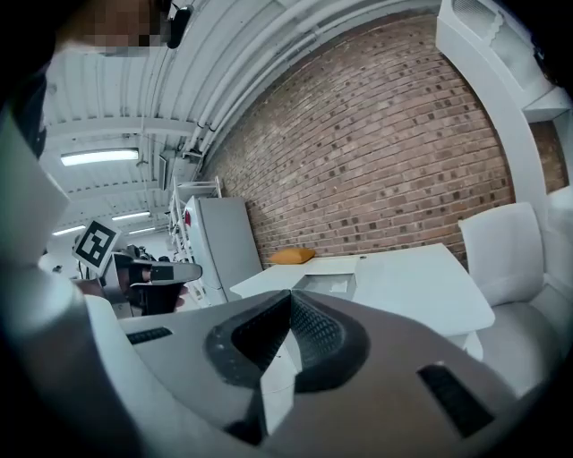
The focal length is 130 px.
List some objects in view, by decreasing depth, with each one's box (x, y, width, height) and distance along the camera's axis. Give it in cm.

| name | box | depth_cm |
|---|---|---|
| white refrigerator | [185, 197, 77, 108] | 118.0 |
| orange pillow | [269, 248, 47, 17] | 102.1 |
| gray open box | [293, 274, 63, 26] | 49.9 |

